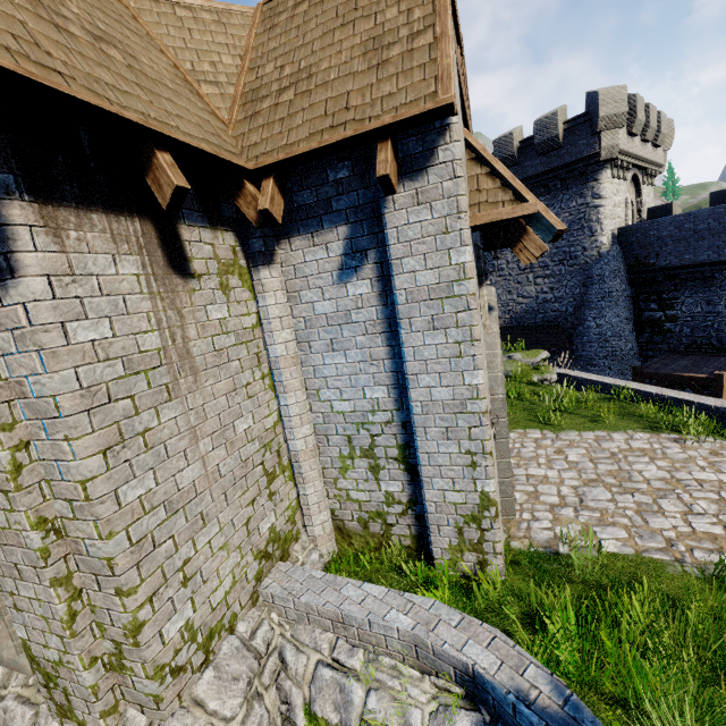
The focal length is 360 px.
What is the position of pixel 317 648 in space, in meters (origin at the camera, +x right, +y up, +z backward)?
(-0.55, -3.40, -4.32)

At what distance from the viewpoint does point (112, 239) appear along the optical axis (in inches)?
133

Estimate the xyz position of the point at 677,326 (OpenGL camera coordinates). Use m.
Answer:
(17.26, 2.02, -19.91)

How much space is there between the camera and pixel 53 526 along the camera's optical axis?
326 centimetres

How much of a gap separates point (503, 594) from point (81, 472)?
5.08 m

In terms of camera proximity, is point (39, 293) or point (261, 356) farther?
point (261, 356)

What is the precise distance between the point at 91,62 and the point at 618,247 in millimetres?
24322

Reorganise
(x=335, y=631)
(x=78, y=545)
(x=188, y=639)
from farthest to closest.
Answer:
(x=335, y=631), (x=188, y=639), (x=78, y=545)

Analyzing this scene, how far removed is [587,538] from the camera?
5586mm

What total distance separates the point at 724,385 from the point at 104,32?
20.9m

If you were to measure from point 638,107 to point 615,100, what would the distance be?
2.38 meters

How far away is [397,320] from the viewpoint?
4723 mm

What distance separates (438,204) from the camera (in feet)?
13.8

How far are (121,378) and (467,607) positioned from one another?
489 cm

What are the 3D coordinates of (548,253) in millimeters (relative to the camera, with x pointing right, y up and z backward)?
(11488, 6780, -22484)

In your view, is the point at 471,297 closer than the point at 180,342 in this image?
No

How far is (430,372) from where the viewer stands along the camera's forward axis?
4699 mm

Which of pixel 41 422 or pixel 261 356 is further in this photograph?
pixel 261 356

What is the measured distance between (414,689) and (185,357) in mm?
4227

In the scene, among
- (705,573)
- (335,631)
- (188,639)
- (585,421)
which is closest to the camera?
(188,639)

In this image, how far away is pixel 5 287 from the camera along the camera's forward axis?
2.78 metres

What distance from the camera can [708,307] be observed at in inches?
734

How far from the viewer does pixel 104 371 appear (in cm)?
322
